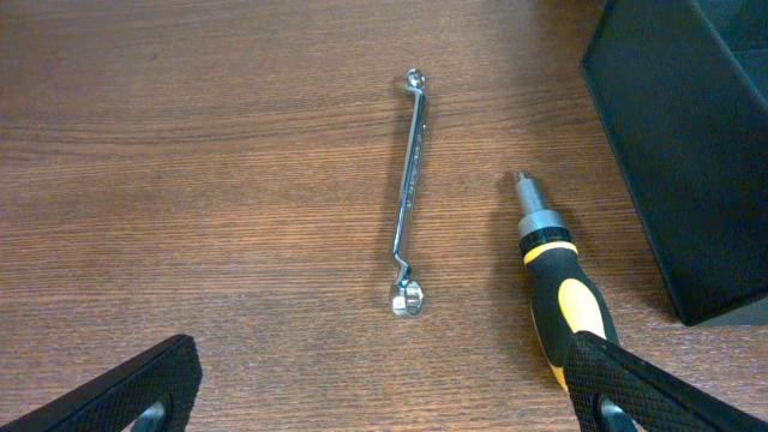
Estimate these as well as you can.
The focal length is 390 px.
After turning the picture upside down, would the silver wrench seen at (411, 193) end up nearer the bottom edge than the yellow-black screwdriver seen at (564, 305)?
yes
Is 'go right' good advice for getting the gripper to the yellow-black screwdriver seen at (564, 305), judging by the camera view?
yes
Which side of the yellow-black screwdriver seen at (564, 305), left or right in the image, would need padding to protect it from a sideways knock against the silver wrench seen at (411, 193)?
left
